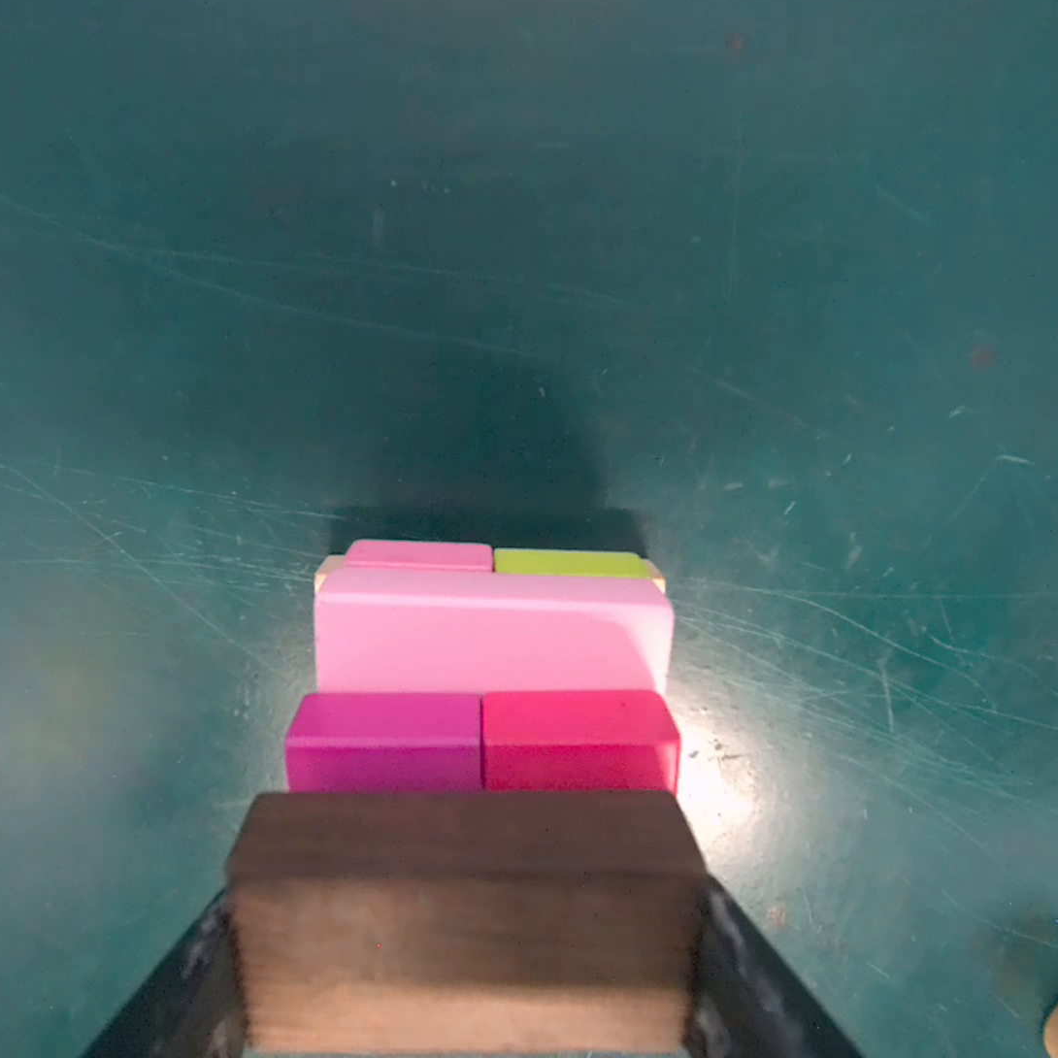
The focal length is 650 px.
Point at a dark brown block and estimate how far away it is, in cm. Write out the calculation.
Pixel: (491, 922)
Endpoints: (233, 921), (699, 921)
Apparent span = 699 - 233 = 466 px
Actual span ~ 6.0 cm
Depth = focal length * actual span / apparent span = 650 * 6.0 / 466 = 8.4 cm
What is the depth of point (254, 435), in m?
0.15
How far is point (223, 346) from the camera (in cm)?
14.4
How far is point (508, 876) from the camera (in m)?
0.08
